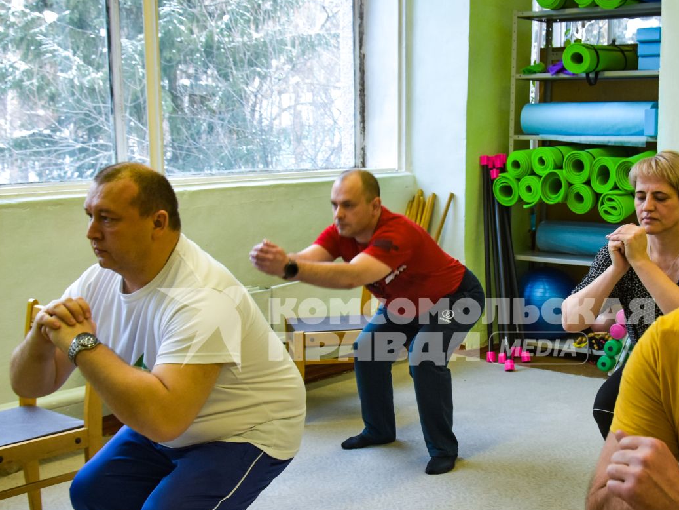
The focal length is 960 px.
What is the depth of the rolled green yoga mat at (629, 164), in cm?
512.1
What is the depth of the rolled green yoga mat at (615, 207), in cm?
517.2
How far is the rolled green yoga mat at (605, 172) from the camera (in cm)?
523.0
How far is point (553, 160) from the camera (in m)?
5.410
